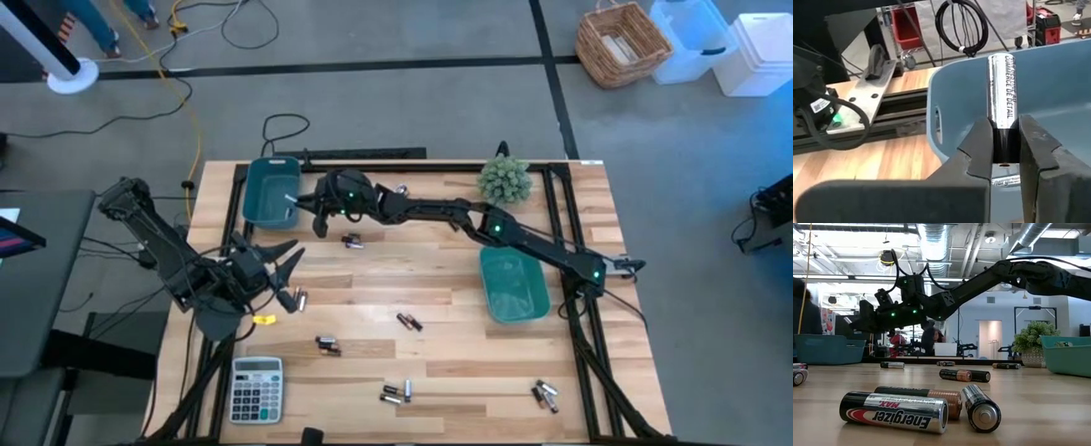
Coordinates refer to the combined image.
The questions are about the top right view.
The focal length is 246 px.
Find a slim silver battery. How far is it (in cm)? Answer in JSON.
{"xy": [1003, 98], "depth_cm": 10.7}
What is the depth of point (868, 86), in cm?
35.5
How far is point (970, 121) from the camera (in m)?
0.276
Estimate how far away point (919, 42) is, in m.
1.889
